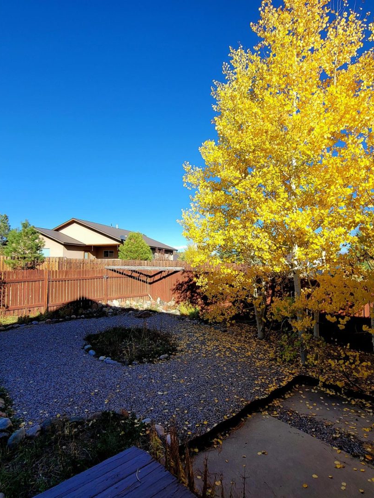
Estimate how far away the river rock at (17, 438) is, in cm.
260.9
